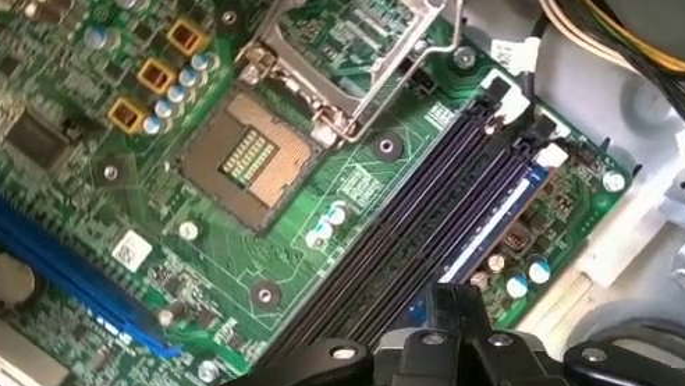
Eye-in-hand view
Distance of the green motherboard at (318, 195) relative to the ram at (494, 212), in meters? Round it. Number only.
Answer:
0.07
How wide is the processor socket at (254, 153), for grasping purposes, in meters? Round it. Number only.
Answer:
0.04
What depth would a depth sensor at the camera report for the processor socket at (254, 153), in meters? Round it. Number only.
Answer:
0.21
